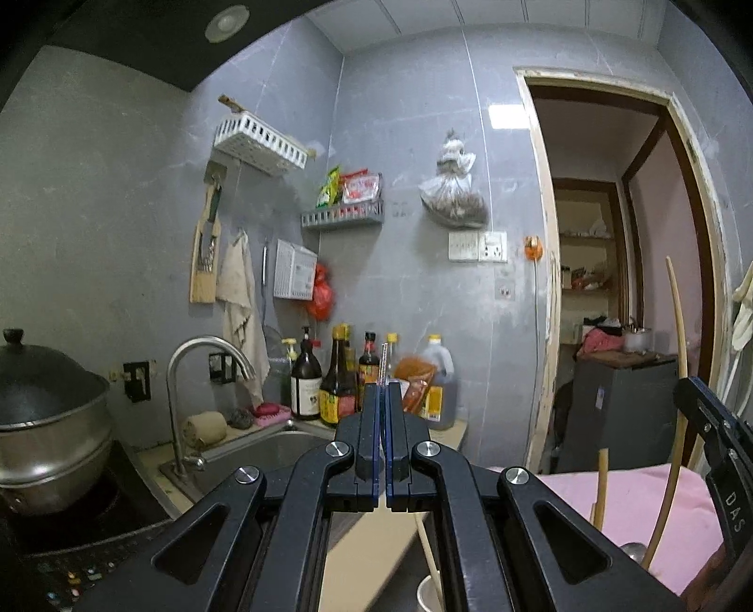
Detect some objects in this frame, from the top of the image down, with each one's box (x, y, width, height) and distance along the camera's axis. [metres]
1. white plastic basket: [213, 111, 95, 65], 0.514 m
2. hanging plastic bag: [419, 130, 70, 99], 0.715 m
3. wooden cutting board: [189, 184, 33, 119], 0.573 m
4. beige towel: [216, 232, 54, 175], 0.645 m
5. white wall socket: [478, 232, 30, 30], 0.753 m
6. white plastic basket: [273, 240, 44, 60], 0.787 m
7. red plastic bag: [306, 263, 28, 59], 0.894 m
8. clear plastic jug: [421, 335, 37, 94], 0.715 m
9. metal faucet: [166, 336, 88, 144], 0.444 m
10. brown food bag: [393, 355, 44, 59], 0.742 m
11. beige towel: [182, 411, 45, 39], 0.500 m
12. stainless steel sink: [159, 420, 201, 127], 0.642 m

